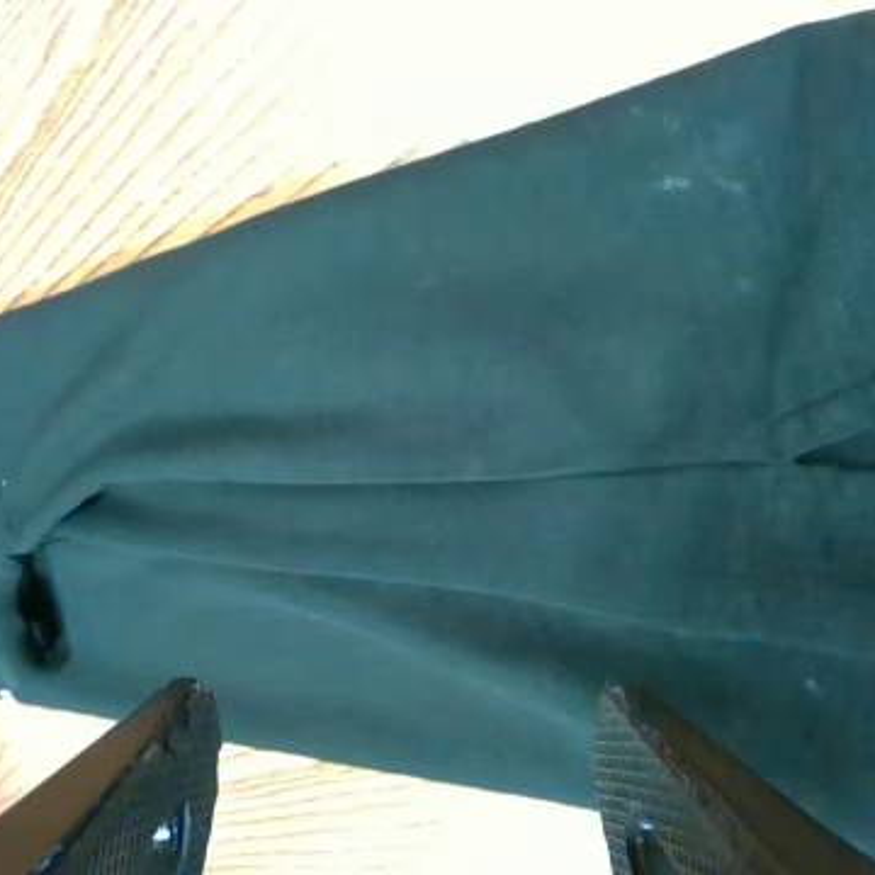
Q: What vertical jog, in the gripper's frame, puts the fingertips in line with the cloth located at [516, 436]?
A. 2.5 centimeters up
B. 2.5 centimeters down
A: B
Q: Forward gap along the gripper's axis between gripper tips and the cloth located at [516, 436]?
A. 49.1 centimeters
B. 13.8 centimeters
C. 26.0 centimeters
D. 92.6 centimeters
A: B
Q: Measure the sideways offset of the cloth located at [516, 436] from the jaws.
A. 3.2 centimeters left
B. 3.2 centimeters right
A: B
